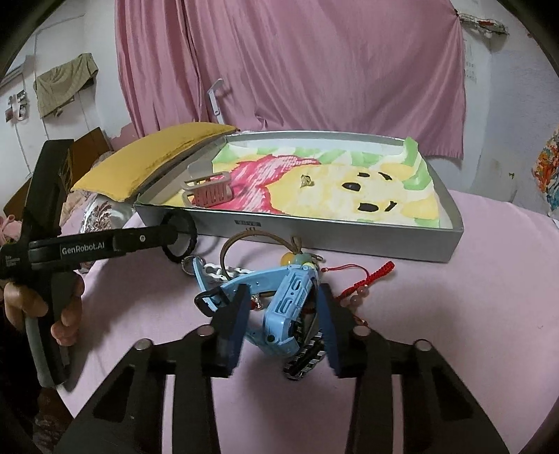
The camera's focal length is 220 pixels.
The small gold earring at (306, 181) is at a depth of 0.263 m.
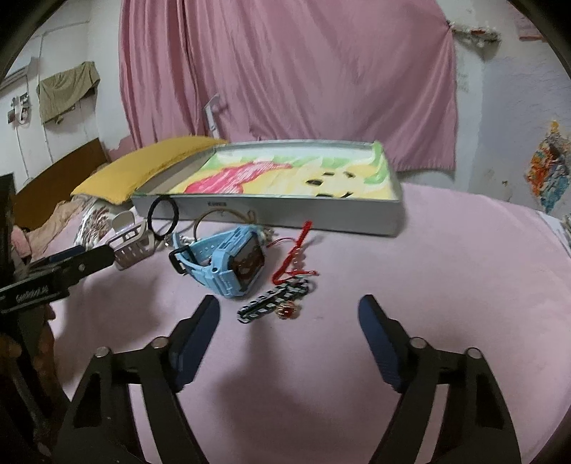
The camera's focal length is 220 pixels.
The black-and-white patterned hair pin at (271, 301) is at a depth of 0.153 m.
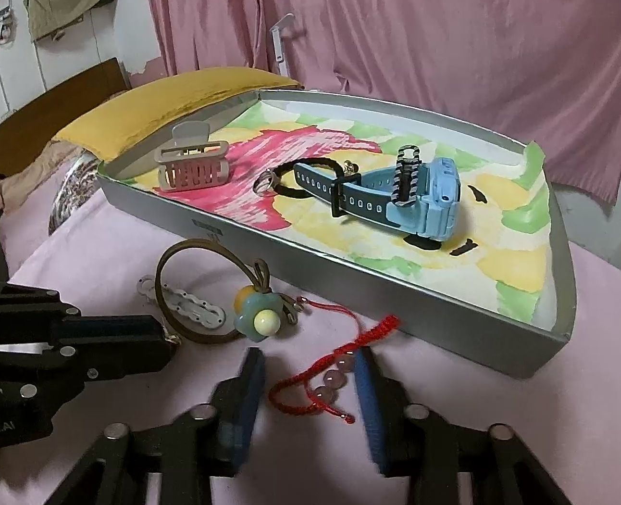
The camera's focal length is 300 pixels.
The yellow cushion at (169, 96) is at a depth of 0.543 m.
